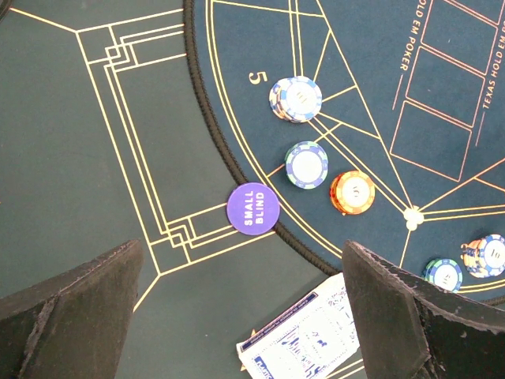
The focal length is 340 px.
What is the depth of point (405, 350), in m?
0.086
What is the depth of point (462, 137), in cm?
36.5
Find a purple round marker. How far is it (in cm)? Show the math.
Position in the image: (253, 205)
Endpoints: (227, 208), (279, 208)
Size in pixels = 279 - 227 = 52 px
True size ≈ 4.7 cm
Distance = focal length * true size / size in pixels = 340 * 4.7 / 52 = 30.7 cm
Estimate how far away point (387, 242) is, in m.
0.340
